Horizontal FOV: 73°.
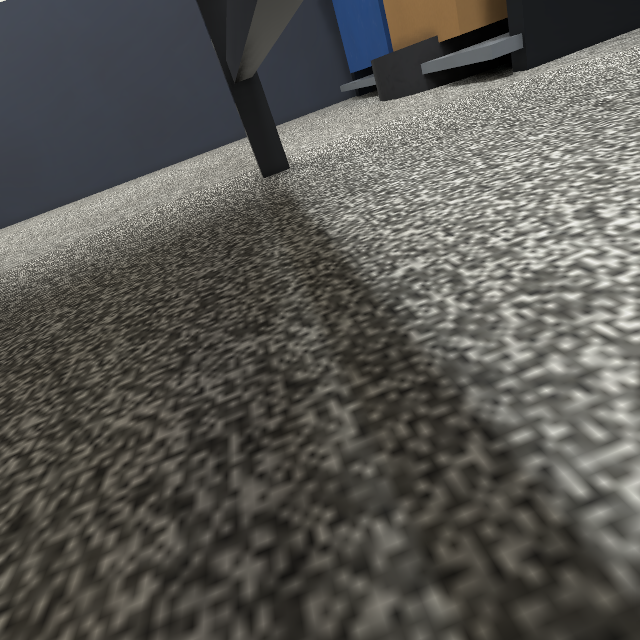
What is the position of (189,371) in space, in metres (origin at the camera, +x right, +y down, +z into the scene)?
(-0.086, 0.034, 0.282)

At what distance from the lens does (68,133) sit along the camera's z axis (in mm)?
2259

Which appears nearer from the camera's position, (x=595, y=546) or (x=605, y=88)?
(x=595, y=546)

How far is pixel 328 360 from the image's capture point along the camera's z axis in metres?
0.241

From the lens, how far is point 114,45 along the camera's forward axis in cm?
214.1

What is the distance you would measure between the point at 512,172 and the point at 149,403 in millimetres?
385

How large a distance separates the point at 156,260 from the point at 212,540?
1.578 ft

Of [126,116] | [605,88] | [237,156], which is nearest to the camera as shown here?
[605,88]

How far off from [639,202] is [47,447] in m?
0.407

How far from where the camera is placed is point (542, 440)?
0.154 m

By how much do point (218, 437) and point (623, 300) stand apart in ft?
0.681

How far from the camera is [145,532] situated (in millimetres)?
176

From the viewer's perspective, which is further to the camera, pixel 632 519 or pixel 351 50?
pixel 351 50

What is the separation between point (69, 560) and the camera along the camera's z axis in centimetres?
17.6

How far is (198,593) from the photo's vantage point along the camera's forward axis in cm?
14.6

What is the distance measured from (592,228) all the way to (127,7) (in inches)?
101.77

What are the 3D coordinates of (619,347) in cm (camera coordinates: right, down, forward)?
(12.6, 1.2, 18.0)

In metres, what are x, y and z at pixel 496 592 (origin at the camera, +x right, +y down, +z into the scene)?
(0.049, 0.075, 0.118)

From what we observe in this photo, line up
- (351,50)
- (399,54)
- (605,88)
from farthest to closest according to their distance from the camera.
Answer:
(351,50)
(399,54)
(605,88)

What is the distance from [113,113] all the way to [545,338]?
103.31 inches

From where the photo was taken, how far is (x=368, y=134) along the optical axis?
3.161 ft

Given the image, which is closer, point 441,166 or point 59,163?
point 441,166

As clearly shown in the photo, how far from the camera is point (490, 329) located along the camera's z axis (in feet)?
0.717
